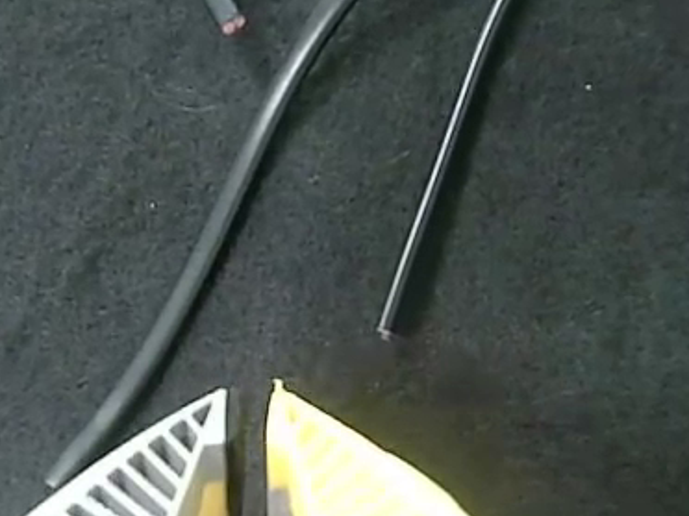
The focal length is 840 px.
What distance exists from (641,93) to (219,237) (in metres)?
0.071

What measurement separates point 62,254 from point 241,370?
0.040 m

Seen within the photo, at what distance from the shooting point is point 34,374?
5.80 inches

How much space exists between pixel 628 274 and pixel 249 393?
2.47 inches

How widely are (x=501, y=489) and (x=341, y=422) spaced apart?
0.026 metres

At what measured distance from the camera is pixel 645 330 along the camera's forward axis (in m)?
0.131

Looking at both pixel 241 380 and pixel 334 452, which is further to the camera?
pixel 241 380

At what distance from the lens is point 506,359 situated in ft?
0.439

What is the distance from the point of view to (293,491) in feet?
0.364

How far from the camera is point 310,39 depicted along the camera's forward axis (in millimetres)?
140

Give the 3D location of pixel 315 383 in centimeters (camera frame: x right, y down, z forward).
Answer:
(-0.5, 2.1, 13.8)

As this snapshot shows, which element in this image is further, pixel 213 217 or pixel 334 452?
pixel 213 217

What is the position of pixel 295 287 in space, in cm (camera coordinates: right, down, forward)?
(-0.8, 0.5, 14.1)

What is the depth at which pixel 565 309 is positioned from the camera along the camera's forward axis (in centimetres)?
13.3

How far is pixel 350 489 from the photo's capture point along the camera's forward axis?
0.349ft

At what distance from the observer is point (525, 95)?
5.45 inches

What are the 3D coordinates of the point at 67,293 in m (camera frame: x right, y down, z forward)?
(-0.050, 0.006, 0.148)

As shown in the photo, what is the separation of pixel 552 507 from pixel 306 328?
0.047 metres

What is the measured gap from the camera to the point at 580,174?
0.135 metres

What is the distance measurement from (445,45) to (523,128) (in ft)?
0.062
